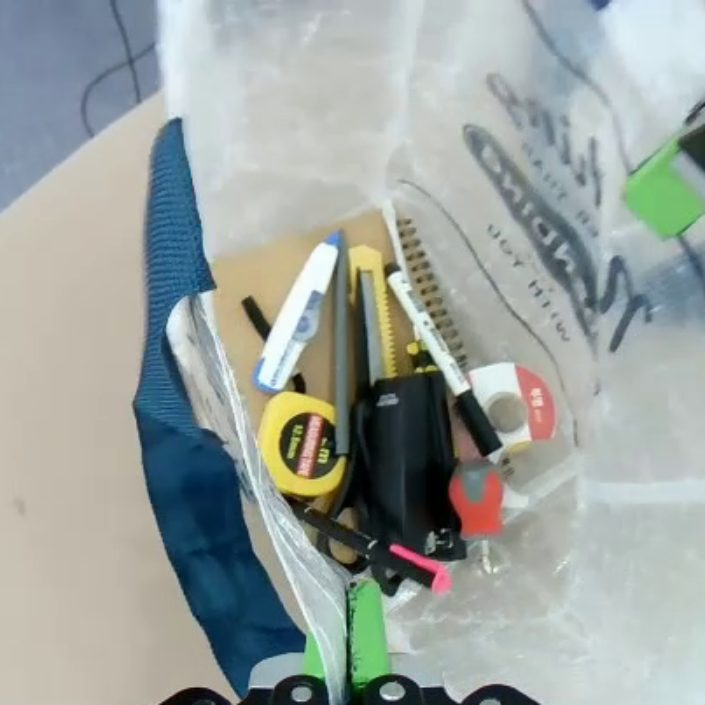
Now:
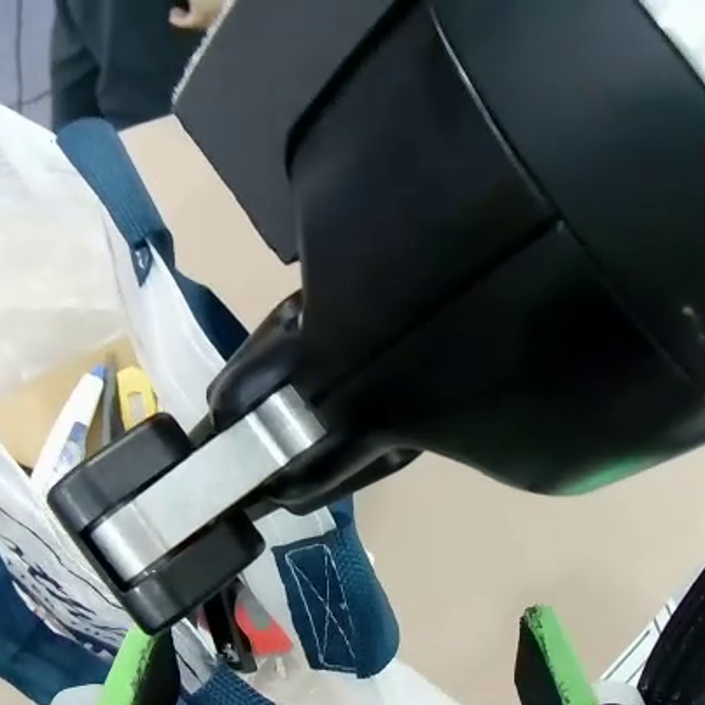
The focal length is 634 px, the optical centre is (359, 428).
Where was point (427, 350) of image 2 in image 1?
moved
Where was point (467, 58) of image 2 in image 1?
moved
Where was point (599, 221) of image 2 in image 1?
moved
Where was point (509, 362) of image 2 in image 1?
moved
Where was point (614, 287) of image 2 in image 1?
moved
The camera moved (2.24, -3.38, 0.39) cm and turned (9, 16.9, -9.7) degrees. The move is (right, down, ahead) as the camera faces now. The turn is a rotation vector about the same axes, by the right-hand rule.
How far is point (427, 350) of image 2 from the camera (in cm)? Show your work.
In image 1: it moved, so can't triangulate
Depth by eye ≈ 6.9 cm
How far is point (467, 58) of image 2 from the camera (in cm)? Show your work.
In image 1: it moved, so can't triangulate
Depth by eye ≈ 5.2 cm
